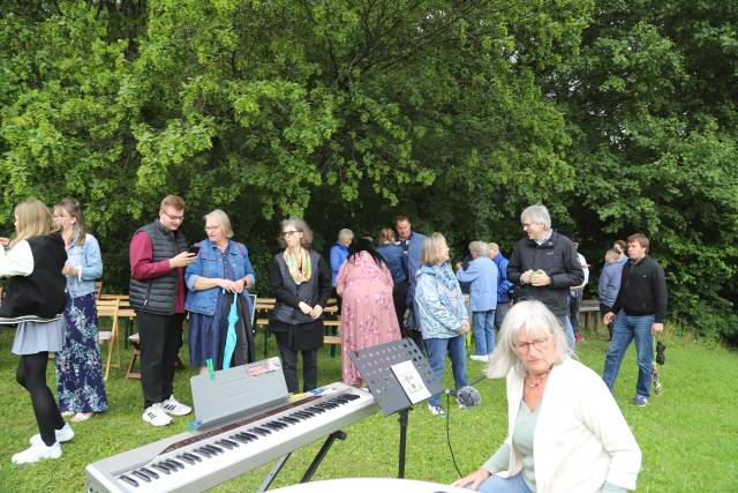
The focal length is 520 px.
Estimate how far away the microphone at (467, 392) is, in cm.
242.6
